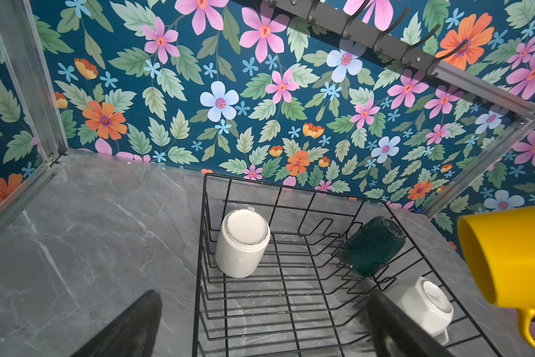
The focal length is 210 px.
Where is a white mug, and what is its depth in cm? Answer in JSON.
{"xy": [244, 236], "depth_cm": 33.1}
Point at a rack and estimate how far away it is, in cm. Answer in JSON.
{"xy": [286, 316], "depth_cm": 36.5}
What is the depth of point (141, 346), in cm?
8.1
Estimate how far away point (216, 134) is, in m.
0.537
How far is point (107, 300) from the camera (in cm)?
30.2
